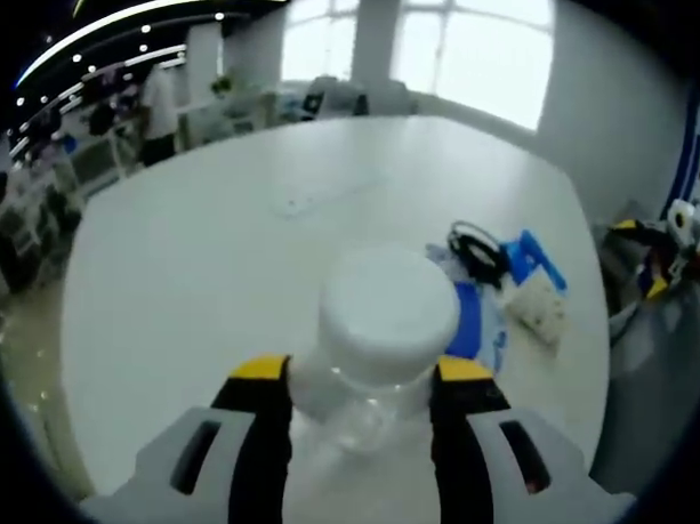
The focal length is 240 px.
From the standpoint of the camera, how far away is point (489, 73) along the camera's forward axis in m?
1.535

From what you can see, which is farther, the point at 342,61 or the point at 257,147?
the point at 342,61

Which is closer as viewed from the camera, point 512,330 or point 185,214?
point 512,330

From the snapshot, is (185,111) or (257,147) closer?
(257,147)

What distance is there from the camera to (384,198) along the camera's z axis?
451 millimetres

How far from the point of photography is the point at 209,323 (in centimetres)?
22.4

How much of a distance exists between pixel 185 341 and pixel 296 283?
14.7cm

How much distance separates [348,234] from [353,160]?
0.327 metres

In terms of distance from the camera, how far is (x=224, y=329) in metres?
0.222

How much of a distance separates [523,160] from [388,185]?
1.152m

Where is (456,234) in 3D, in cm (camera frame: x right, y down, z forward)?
(16.6, -4.2, 35.2)

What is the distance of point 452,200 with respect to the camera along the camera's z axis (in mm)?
482

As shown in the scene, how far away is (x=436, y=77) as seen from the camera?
75.93 inches

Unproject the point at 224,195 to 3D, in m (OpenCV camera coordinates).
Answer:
(-0.247, -0.128, 0.418)

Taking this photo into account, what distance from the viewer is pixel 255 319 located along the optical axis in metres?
0.237

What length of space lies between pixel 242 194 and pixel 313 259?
233 millimetres

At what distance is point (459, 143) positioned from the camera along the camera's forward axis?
0.979 metres

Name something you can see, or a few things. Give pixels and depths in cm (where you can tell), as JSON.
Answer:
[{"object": "blue pouch", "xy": [472, 320], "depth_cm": 24.2}, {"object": "cap", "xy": [387, 311]}]
